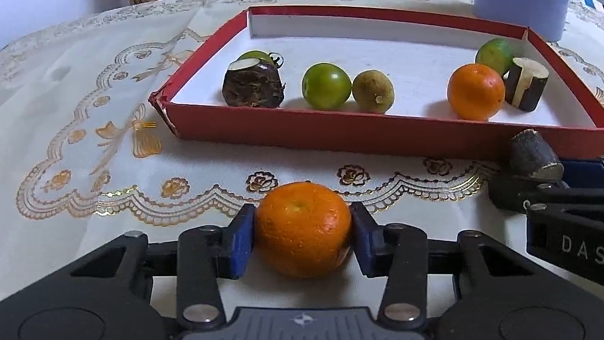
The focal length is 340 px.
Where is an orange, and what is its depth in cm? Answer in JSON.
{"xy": [304, 228], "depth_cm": 12.6}
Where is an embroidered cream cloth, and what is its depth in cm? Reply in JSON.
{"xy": [77, 123], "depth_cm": 25.3}
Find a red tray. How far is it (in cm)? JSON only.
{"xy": [352, 136], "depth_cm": 19.8}
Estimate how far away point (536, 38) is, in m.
0.287
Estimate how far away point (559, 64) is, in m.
0.246
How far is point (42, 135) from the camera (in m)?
0.240
